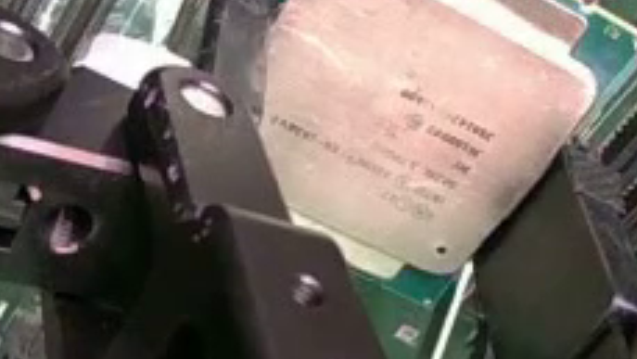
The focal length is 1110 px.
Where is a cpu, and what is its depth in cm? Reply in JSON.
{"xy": [424, 112], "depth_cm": 14.7}
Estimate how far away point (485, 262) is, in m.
0.158
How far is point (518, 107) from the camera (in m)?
0.147
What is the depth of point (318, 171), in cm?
15.2
